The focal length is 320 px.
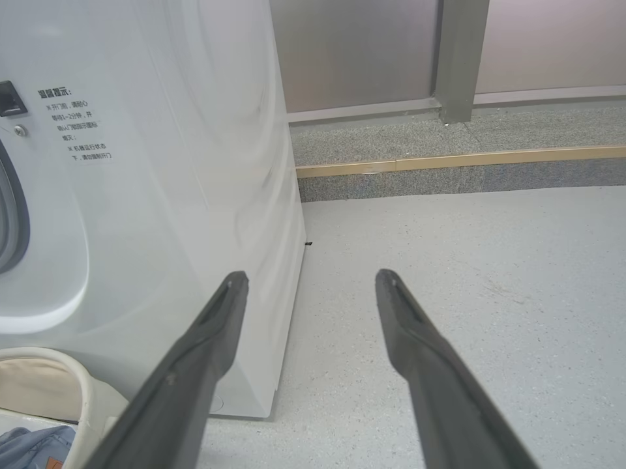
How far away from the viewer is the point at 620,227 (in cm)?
73.1

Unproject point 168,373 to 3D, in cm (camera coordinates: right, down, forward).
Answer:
(-3.1, 3.0, 6.9)

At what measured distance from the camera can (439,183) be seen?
897mm

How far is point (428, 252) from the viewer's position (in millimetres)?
739

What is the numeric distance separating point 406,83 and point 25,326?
1.086 meters

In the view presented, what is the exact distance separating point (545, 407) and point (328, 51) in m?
1.002

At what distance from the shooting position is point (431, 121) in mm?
1032

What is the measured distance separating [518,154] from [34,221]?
0.983m

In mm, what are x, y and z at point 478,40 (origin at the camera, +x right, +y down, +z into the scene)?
(465, -545, 878)

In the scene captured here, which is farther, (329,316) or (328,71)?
(328,71)

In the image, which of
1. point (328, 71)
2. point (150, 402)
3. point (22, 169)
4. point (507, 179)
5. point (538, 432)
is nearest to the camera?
point (150, 402)

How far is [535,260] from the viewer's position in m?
0.683

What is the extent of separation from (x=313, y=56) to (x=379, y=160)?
402 millimetres

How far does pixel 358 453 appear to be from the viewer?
43.7 cm

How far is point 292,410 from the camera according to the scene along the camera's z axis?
0.493 m

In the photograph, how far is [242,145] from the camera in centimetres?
37.9

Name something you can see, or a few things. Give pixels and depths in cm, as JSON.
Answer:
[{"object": "raised kerb", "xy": [483, 163], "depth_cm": 85.1}]

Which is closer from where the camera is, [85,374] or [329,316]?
[85,374]
